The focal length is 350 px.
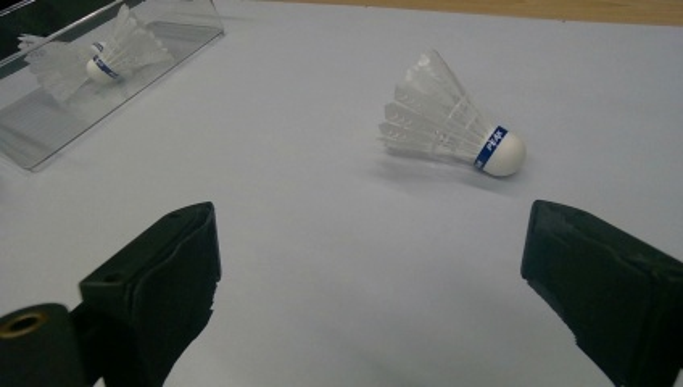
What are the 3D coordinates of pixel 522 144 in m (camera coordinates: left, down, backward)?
(-0.101, -0.027, -0.193)

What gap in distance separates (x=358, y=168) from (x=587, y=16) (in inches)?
10.29

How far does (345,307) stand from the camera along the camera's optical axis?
17.1 cm

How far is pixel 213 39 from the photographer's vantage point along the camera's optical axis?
409 millimetres

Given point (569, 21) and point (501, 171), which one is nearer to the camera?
point (501, 171)

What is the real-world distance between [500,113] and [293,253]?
17.1 cm

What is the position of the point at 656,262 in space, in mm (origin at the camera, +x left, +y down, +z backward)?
(-57, 13, -63)

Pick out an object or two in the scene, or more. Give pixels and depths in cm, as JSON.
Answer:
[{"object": "white shuttlecock", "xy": [450, 124], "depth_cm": 19.6}]

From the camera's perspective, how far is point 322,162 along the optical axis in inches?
9.49

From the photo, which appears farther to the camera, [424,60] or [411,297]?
[424,60]

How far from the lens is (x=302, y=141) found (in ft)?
0.85

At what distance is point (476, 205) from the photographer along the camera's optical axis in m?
0.20

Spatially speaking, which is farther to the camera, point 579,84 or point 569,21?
point 569,21

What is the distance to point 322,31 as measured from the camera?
0.37 m

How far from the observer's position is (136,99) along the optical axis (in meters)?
0.35

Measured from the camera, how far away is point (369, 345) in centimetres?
15.8

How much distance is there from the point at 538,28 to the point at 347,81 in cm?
17.7

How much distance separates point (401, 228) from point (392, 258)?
0.79 inches
